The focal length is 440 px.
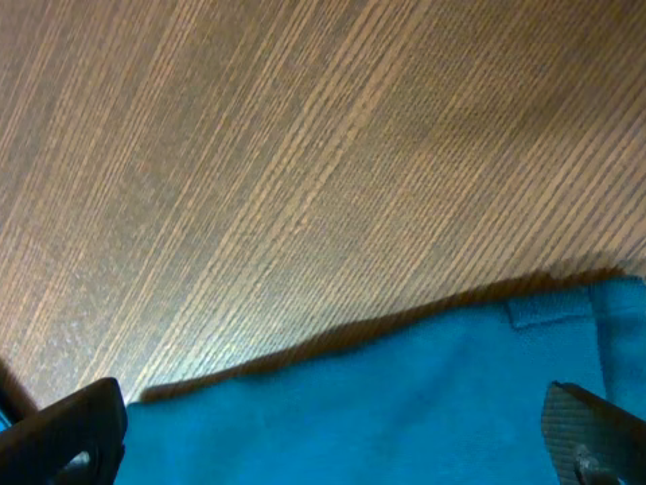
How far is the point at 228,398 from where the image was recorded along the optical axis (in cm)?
20.6

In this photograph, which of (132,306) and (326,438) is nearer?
(326,438)

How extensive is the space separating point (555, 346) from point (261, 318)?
0.118 metres

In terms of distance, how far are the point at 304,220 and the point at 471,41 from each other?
9.2 cm

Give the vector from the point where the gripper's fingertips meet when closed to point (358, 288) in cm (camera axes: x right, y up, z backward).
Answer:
(1.0, 1.6, -8.2)

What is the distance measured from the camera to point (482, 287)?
0.159m

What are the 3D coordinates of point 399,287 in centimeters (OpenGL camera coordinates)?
(3.0, -1.8, -17.0)

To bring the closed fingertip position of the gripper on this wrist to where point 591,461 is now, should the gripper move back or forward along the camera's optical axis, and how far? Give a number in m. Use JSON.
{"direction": "back", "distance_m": 0.017}

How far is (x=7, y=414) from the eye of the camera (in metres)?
0.267

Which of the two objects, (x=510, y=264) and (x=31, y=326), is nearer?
(x=510, y=264)

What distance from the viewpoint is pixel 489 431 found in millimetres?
163

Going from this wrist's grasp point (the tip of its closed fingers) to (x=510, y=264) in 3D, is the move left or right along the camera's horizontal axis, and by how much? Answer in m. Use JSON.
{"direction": "right", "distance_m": 0.064}

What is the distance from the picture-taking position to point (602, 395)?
14.6 centimetres

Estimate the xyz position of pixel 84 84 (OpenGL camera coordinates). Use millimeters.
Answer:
(-117, 78, -219)

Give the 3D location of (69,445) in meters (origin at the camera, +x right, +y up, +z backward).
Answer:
(-0.044, -0.035, -0.077)

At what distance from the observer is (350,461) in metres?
0.186

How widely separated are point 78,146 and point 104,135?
0.018 m

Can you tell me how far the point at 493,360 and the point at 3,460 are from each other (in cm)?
14.6

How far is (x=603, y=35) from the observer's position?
136 mm

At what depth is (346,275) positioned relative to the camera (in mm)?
178

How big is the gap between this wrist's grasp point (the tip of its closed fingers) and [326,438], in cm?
10.7

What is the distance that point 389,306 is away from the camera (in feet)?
0.566

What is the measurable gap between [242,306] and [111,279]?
0.077 metres

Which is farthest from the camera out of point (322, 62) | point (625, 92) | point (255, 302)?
point (255, 302)

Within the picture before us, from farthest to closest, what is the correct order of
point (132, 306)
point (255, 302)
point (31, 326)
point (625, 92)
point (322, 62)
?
point (31, 326) → point (132, 306) → point (255, 302) → point (322, 62) → point (625, 92)

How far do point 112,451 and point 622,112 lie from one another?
17.1cm

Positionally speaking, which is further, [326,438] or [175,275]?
[175,275]
